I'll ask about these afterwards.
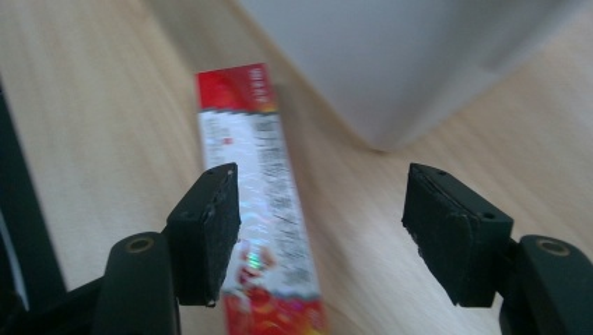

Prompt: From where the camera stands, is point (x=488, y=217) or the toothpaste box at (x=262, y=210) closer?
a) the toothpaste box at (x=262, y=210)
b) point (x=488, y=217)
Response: b) point (x=488, y=217)

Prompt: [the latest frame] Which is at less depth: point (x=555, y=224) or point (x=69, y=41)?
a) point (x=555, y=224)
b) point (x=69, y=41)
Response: a) point (x=555, y=224)

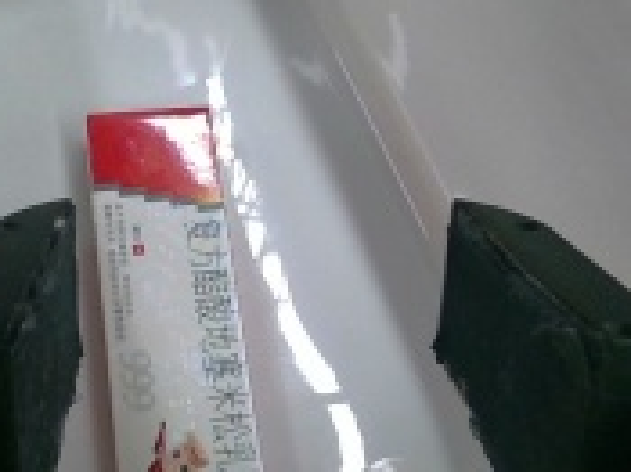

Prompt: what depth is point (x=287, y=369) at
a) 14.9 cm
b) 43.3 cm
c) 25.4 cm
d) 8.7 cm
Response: c) 25.4 cm

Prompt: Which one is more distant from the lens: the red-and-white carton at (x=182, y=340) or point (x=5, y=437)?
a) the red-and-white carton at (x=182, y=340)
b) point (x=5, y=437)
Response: a) the red-and-white carton at (x=182, y=340)

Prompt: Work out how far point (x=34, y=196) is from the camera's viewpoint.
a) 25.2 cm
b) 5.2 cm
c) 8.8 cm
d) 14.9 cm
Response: a) 25.2 cm

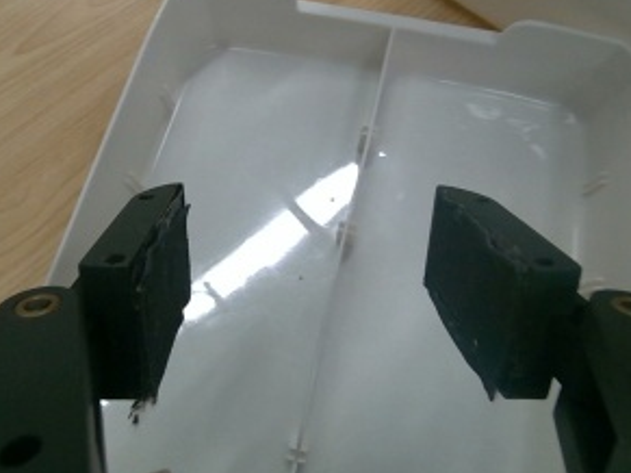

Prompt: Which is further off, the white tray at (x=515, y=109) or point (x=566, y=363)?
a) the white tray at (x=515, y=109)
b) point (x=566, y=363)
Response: a) the white tray at (x=515, y=109)

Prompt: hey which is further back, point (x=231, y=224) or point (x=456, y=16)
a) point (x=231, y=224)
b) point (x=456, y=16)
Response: b) point (x=456, y=16)

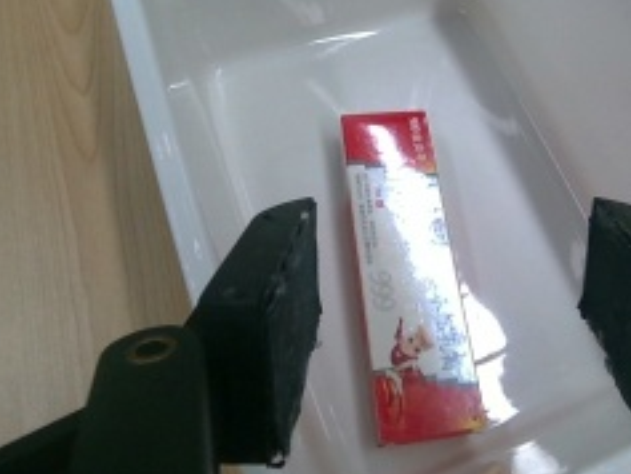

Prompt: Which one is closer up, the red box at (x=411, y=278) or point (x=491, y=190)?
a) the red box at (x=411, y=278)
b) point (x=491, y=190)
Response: a) the red box at (x=411, y=278)

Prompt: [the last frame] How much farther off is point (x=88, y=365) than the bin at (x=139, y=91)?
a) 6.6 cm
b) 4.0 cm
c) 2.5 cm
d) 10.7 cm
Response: d) 10.7 cm

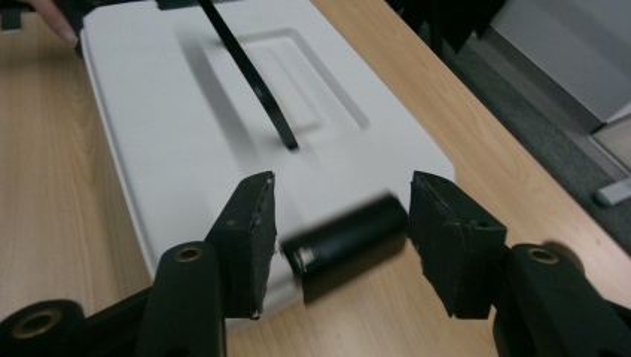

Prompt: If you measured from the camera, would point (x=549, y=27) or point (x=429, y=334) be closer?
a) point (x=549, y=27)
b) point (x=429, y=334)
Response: b) point (x=429, y=334)

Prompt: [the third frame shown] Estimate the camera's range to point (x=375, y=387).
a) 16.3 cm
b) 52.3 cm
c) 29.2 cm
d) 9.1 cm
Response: a) 16.3 cm

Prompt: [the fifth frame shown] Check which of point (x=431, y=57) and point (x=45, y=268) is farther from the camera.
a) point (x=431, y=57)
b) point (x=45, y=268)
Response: a) point (x=431, y=57)

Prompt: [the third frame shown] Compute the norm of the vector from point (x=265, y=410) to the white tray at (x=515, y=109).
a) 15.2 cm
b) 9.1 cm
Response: a) 15.2 cm

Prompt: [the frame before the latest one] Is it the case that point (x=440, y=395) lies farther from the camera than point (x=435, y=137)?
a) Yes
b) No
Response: b) No

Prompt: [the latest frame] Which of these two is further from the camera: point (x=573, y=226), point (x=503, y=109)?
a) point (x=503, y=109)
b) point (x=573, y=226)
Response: a) point (x=503, y=109)

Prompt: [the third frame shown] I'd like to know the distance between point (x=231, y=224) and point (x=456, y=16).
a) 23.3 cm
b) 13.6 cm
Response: b) 13.6 cm

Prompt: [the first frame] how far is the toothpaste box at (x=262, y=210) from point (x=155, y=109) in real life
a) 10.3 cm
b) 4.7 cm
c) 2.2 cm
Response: a) 10.3 cm

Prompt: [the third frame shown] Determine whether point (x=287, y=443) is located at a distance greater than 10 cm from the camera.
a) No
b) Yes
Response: b) Yes

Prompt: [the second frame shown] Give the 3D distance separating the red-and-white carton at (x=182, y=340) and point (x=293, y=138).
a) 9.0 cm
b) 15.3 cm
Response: a) 9.0 cm

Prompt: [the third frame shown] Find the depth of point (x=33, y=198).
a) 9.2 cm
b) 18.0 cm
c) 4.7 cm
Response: b) 18.0 cm

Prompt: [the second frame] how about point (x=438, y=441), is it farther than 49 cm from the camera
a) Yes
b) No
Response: b) No

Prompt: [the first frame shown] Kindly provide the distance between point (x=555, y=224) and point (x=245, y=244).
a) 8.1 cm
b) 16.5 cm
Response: b) 16.5 cm

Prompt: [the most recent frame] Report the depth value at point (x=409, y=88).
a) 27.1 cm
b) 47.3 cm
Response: b) 47.3 cm

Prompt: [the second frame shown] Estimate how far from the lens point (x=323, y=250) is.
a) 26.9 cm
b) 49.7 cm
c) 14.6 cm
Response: a) 26.9 cm

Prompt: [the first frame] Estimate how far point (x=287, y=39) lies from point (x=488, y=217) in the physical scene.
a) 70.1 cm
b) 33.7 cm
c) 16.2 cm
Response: c) 16.2 cm

